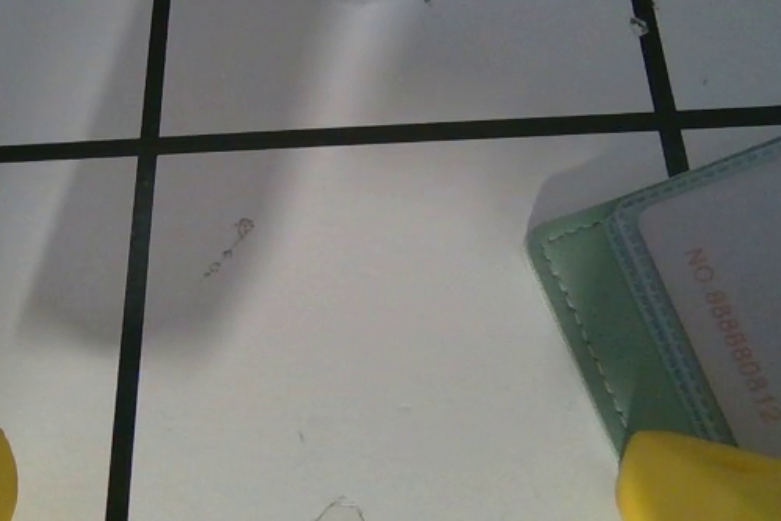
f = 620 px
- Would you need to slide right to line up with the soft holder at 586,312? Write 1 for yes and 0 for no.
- 1
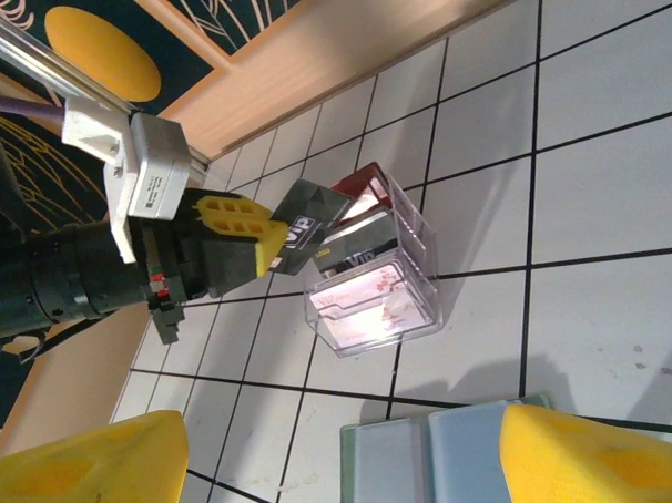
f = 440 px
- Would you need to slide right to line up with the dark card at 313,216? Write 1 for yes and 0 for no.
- 0
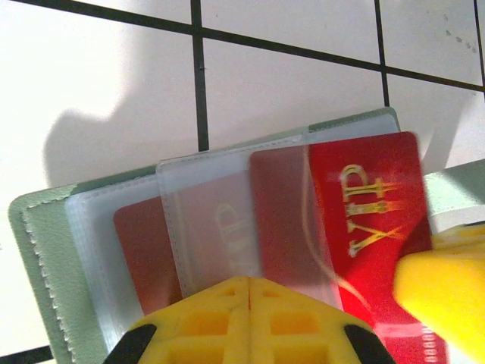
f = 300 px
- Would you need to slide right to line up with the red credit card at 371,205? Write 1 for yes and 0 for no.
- 1
